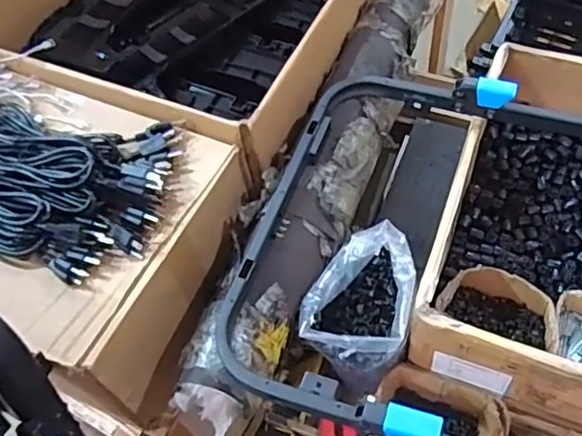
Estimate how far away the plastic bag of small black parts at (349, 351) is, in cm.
79.6
